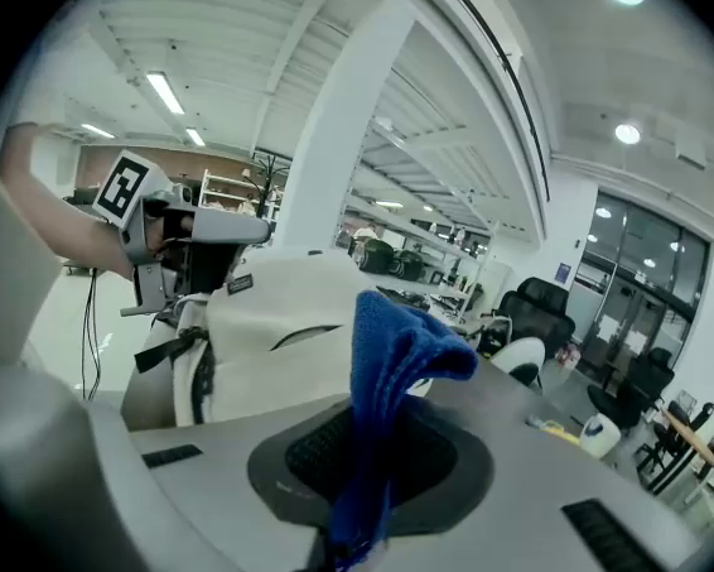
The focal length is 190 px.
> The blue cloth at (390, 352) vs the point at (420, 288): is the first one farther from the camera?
No
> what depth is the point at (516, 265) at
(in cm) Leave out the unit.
402.2
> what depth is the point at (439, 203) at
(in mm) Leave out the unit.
1834
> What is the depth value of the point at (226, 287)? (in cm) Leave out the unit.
27.9
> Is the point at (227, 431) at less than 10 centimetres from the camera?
No
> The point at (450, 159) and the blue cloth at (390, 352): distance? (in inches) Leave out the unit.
136.7
